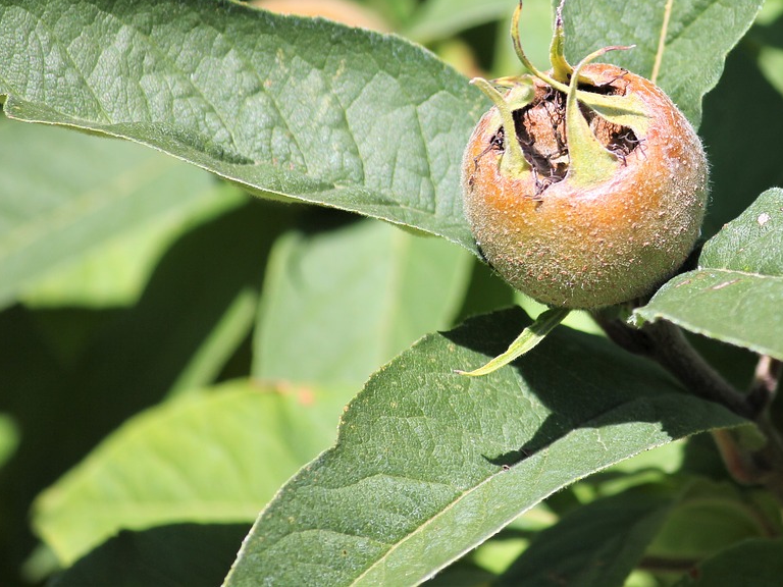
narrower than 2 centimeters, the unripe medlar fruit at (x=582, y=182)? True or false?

false

